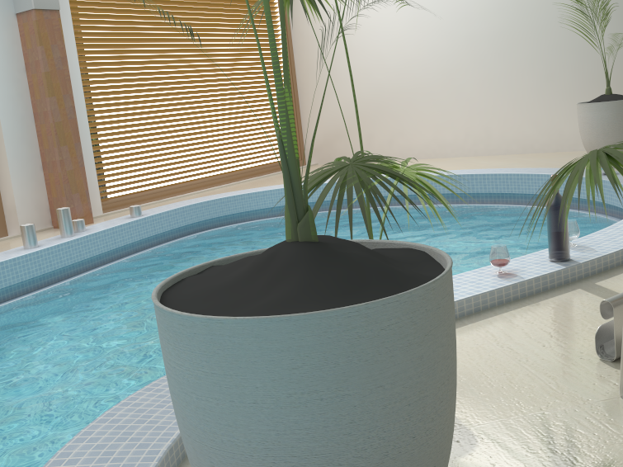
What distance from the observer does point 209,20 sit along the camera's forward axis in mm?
10238

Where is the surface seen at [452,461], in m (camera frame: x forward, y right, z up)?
(2.02, 0.39, -0.63)

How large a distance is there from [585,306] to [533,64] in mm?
6863

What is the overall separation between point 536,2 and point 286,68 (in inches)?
334

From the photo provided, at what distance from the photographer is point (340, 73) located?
36.2 feet

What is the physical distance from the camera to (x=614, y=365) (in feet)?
8.36

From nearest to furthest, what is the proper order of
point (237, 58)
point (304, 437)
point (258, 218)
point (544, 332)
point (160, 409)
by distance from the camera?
1. point (304, 437)
2. point (160, 409)
3. point (544, 332)
4. point (258, 218)
5. point (237, 58)

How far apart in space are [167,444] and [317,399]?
962mm

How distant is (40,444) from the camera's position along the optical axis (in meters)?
3.04

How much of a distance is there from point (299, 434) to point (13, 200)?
667 centimetres

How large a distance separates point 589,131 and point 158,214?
15.6 feet

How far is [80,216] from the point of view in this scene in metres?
7.58

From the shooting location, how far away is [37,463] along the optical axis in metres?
2.88

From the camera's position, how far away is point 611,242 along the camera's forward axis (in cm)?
396

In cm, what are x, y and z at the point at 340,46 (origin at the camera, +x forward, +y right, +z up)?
(1093, 43, 280)

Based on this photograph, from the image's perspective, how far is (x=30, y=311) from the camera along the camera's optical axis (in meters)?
5.31

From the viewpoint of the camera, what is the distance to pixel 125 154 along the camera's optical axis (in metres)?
9.02

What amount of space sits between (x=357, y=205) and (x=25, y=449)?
18.9ft

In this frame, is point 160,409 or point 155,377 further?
point 155,377

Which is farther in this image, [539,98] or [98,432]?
[539,98]

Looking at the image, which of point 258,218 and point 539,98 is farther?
point 539,98

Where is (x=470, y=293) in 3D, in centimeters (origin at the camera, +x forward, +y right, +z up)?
(332, 72, -27)

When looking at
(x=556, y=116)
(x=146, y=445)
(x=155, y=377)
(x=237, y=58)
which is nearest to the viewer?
(x=146, y=445)
